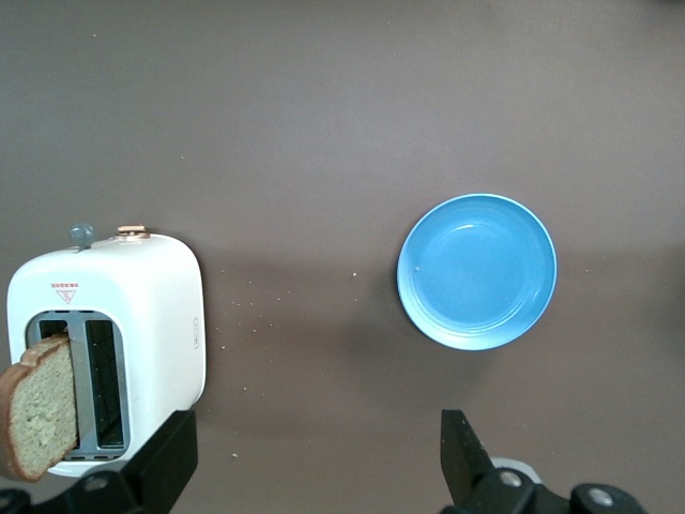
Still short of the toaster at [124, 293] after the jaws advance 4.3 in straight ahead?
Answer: Yep.
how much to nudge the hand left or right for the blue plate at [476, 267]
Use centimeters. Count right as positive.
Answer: 18
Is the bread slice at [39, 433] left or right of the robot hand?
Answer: left
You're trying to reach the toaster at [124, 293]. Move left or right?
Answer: left
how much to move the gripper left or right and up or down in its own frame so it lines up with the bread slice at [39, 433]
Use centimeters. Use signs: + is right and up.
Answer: (-25, -10)
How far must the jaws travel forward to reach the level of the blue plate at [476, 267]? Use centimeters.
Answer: 37
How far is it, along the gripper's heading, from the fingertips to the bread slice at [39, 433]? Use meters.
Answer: 0.17
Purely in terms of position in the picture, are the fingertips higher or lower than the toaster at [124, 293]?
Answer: Lower.
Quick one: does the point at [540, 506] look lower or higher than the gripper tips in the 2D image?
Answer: Lower.
